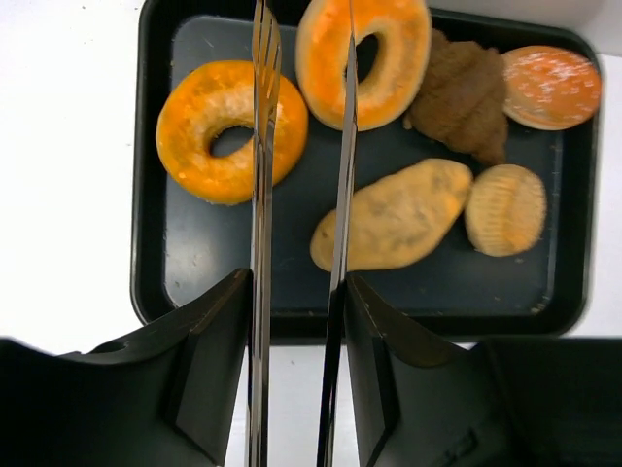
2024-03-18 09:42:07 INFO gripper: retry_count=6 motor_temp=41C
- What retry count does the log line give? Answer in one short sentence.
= The retry count is 6.
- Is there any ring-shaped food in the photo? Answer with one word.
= Yes
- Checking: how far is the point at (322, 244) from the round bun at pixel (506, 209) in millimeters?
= 128
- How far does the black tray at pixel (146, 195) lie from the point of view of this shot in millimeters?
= 243
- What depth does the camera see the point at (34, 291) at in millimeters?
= 251
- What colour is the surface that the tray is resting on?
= White
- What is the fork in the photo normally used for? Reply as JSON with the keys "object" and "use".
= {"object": "fork", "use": "picking up and eating food"}
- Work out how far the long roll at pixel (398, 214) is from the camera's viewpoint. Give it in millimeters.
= 250
